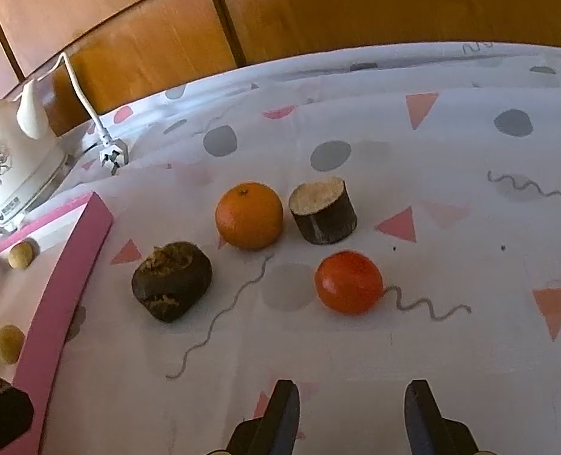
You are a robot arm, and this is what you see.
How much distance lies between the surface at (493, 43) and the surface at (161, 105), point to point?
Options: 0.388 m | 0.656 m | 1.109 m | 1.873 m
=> 0.388 m
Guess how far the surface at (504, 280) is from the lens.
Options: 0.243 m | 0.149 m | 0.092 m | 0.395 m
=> 0.149 m
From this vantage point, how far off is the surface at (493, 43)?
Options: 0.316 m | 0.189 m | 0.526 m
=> 0.316 m
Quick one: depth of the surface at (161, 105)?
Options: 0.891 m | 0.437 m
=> 0.437 m
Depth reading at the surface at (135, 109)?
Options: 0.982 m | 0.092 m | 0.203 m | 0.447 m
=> 0.447 m
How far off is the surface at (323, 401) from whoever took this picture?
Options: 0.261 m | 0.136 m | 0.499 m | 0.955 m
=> 0.136 m
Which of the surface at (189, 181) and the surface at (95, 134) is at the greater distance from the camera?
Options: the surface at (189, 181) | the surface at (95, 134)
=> the surface at (95, 134)
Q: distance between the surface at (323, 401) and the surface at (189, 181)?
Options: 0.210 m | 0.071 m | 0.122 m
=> 0.210 m
